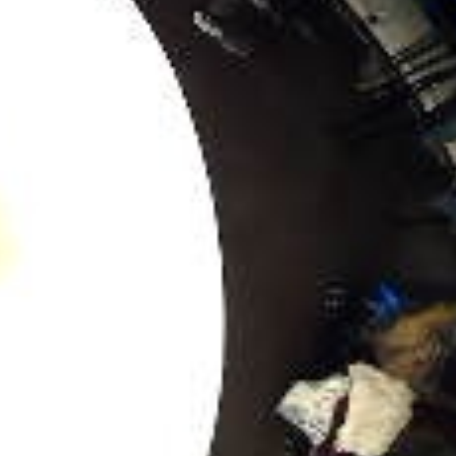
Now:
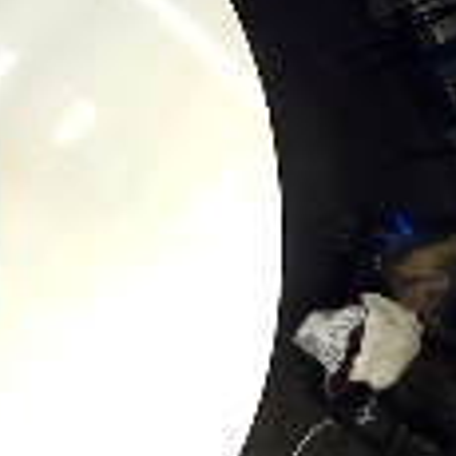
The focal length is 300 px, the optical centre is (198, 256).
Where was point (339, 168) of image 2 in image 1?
[327, 240]
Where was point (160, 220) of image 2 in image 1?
[110, 307]
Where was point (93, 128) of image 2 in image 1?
[58, 225]
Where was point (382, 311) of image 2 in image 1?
[368, 380]
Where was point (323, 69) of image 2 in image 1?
[313, 144]
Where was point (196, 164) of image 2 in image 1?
[145, 259]
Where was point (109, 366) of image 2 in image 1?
[60, 428]
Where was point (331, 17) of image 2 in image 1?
[323, 93]
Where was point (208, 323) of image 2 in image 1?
[151, 399]
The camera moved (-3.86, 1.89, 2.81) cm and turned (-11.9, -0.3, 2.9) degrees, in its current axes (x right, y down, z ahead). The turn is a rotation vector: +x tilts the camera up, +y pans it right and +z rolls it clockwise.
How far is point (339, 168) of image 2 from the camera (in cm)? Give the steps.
Same point in image 1: (327, 240)
Lens distortion: too large to triangulate
Depth by eye: about 116.5 cm
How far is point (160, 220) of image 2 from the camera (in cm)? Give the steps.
Same point in image 1: (110, 307)
Lens distortion: small
With the camera's turn undone = (110, 307) rotated by (11.9, 0.3, -2.9) degrees = (114, 248)
Disparity in x = 114 - 160 = -46 px
Pixels from centre = 114 - 198 = -84 px
Depth = (focal length * move right - pixels from centre * move ahead) / disparity = (300 * (-3.86) - (-84) * 2.81) / (-46) = (-1158 - (-236.04)) / (-46) = -921.96 / (-46) = 20.0 cm
